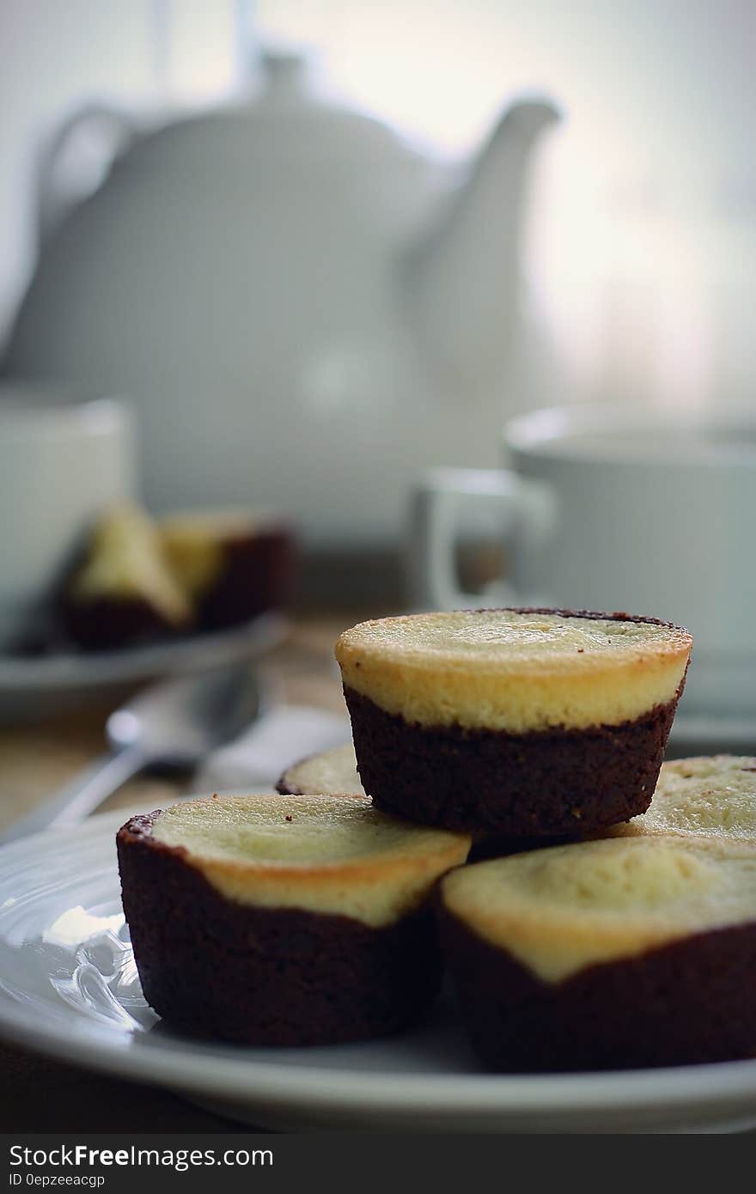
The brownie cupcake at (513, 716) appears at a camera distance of 43 cm.
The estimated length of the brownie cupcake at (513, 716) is 6 cm.
